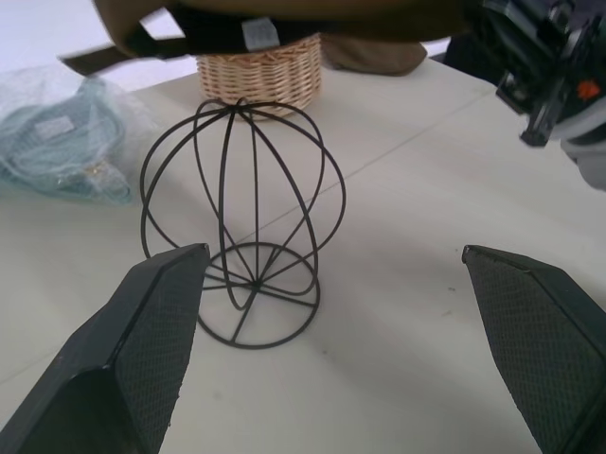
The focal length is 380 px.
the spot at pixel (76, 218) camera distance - 16.3 inches
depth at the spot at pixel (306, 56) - 21.4 inches
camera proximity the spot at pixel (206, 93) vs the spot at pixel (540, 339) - the spot at pixel (540, 339)
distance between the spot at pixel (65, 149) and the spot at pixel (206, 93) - 9.0 inches
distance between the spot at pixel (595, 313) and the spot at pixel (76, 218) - 18.3 inches
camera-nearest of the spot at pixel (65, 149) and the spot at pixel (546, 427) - the spot at pixel (546, 427)
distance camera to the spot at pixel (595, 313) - 2.6 inches
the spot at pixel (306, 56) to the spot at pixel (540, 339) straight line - 21.6 inches
